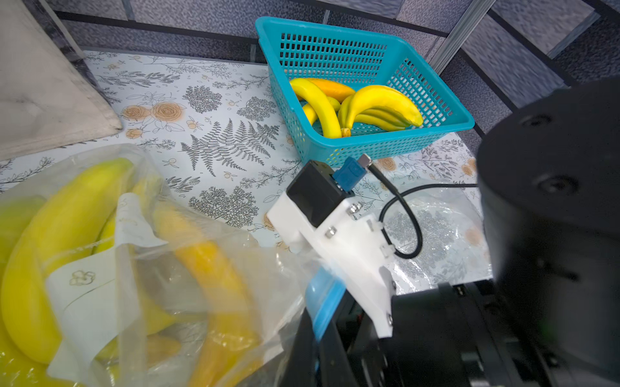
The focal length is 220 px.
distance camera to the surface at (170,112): 13.2 in
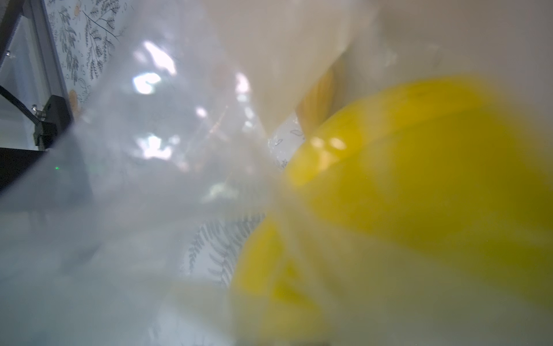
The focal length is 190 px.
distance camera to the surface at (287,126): 4.7 in
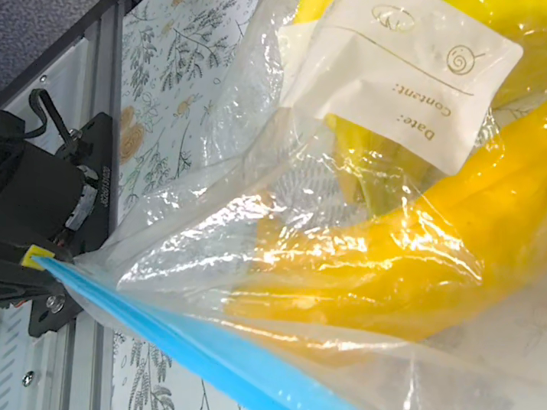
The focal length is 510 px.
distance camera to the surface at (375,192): 6.9 in
